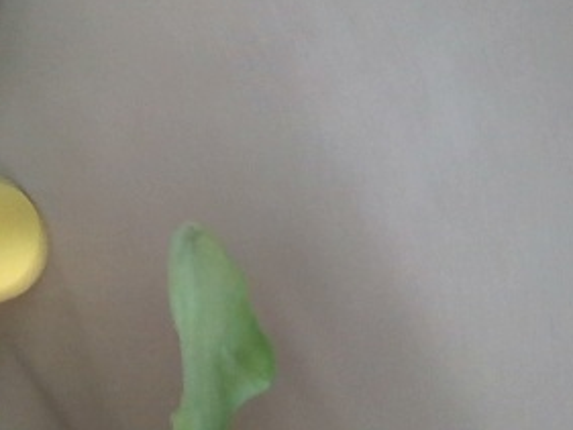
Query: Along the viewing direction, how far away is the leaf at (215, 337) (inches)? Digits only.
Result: 6.9
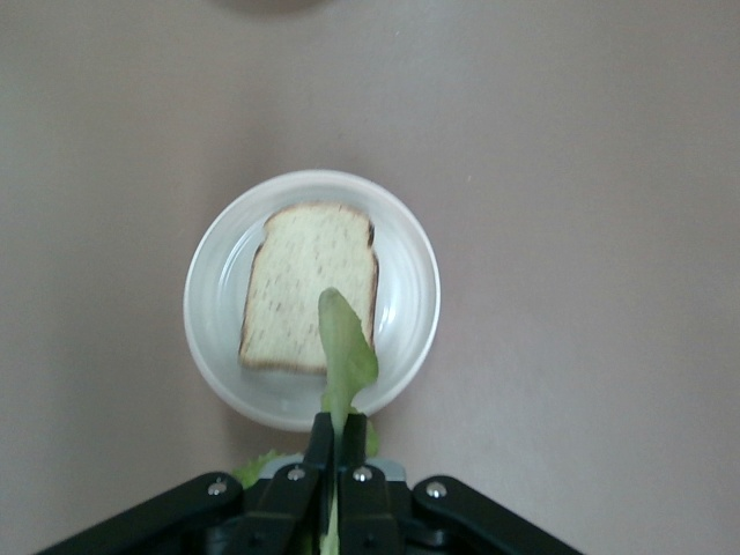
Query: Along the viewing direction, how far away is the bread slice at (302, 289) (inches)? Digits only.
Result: 14.2
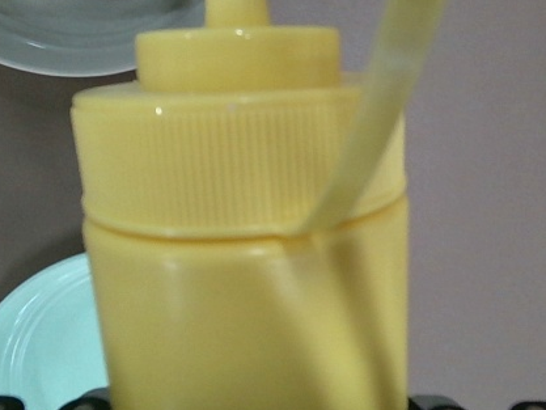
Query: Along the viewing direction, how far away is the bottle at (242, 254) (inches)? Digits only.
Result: 2.9
